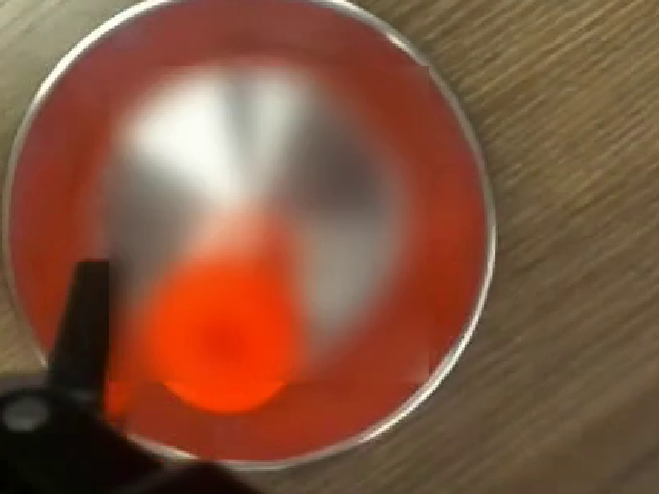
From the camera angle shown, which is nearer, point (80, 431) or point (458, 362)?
point (80, 431)

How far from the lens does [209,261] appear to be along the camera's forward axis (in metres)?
0.337

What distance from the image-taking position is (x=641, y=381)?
0.349m

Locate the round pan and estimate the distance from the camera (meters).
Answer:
(435, 132), 0.318 meters

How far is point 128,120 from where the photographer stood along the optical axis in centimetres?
32.3

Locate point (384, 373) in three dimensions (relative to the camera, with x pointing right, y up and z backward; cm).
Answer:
(1.6, -3.7, -33.4)

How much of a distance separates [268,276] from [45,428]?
0.227m

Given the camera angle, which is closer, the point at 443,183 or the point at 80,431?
the point at 80,431

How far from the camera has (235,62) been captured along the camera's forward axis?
32.0cm

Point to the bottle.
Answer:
(223, 335)

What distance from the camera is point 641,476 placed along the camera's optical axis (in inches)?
13.97

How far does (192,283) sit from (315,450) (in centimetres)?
6.1

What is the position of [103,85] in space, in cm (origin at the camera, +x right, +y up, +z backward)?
(-6.4, 4.6, -31.2)

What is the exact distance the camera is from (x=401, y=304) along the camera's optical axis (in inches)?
13.25

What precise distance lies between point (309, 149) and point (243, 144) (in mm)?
19

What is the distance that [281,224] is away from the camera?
0.336 meters

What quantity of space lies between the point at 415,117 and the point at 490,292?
6.0cm

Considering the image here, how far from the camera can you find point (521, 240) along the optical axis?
1.115 ft
